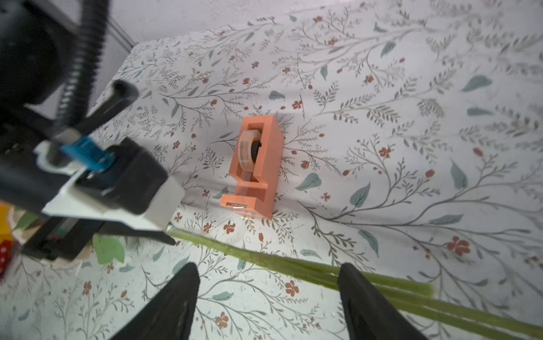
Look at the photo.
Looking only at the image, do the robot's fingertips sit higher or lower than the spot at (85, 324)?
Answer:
Higher.
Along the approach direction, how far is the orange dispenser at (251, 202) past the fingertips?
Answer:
0.100 m.
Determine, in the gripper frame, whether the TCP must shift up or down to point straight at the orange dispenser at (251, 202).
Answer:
Down.
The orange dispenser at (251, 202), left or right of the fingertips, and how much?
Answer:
0.020 m left.
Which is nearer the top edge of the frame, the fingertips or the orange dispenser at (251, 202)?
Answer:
The orange dispenser at (251, 202).
